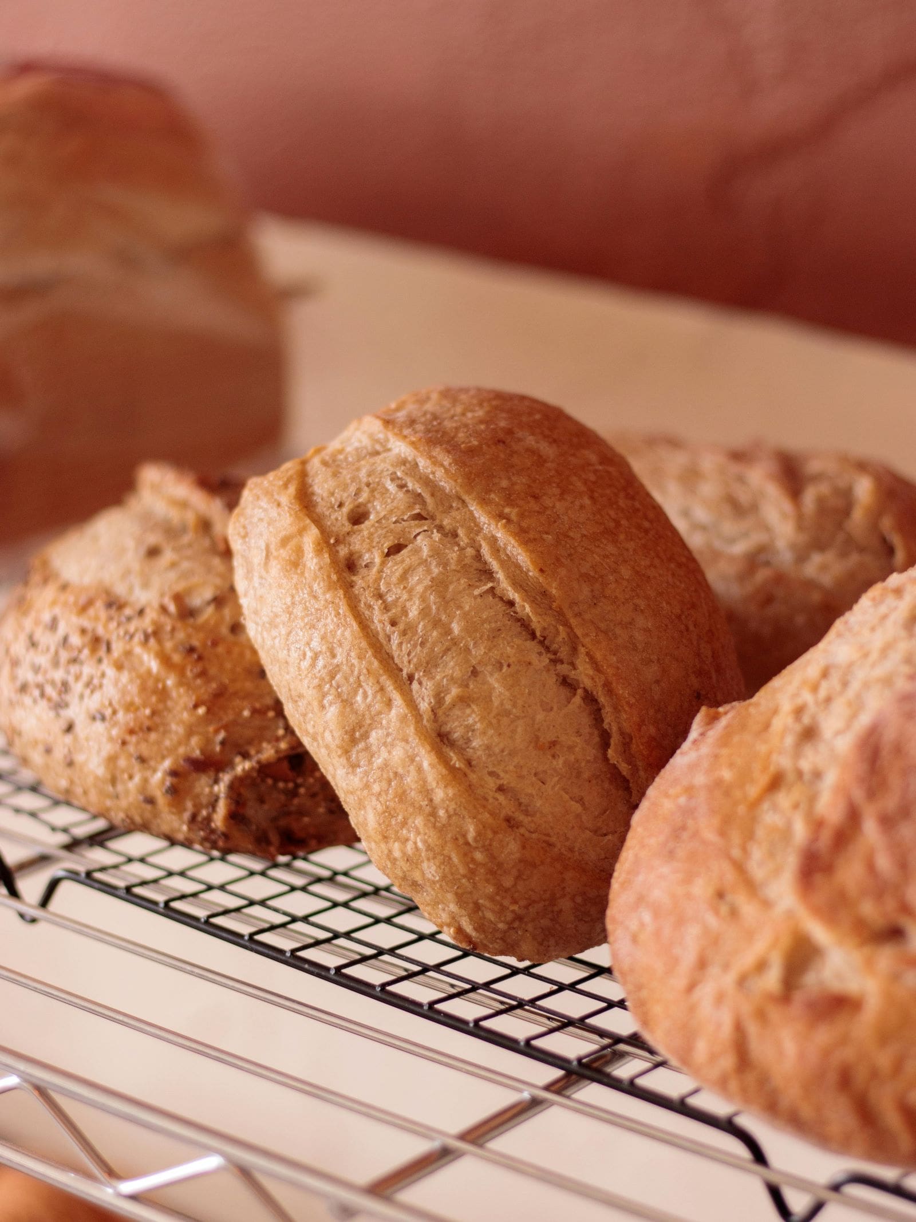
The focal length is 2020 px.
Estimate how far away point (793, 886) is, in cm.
44.6
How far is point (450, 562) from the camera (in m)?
0.531
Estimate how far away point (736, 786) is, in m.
0.477
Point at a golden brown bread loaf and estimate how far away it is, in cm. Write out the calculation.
Pixel: (480, 653)
Opposite edges: (397, 403), (583, 946)
Apparent span = sqrt((583 - 397)^2 + (946 - 403)^2) = 574 px
Physical span: about 15.0 cm
Distance = focal length * physical span / apparent span = 2020 * 15.0 / 574 = 52.8 cm
